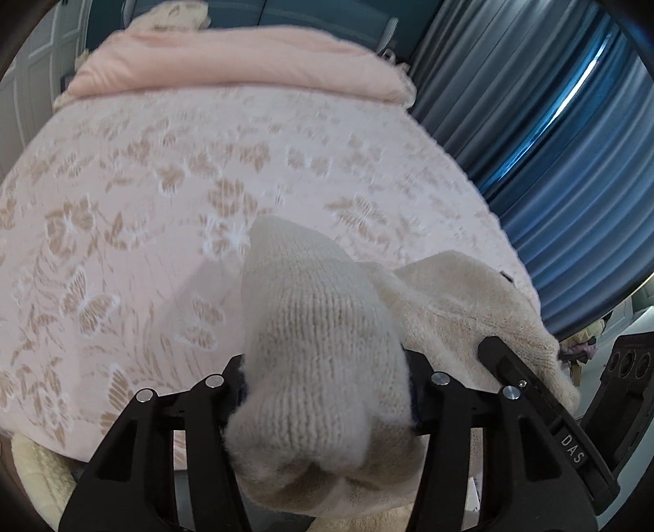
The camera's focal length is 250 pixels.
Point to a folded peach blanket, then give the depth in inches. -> [245, 61], 27.1 inches
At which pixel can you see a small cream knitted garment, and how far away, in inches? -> [323, 340], 3.0 inches
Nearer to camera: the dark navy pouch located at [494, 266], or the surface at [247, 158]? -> I can't find the dark navy pouch in this picture.
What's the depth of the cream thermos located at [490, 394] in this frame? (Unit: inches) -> I don't see the cream thermos anywhere in the frame.
